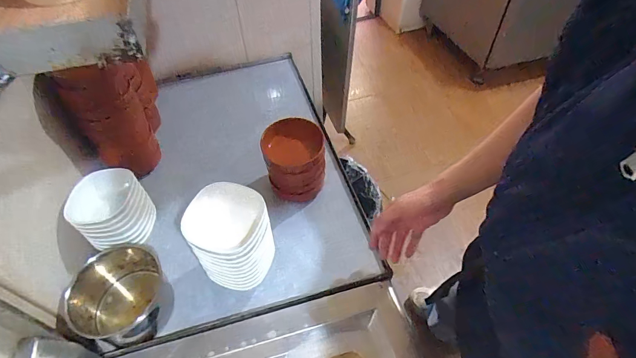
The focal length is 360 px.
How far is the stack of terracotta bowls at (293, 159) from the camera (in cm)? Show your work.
Opposite edges: (293, 117), (293, 202)
True size ≈ 16.4 cm
Size in the image = 202 − 117 = 85 px
Depth = focal length × true size / size in the image = 360 × 16.4 / 85 = 69.5 cm
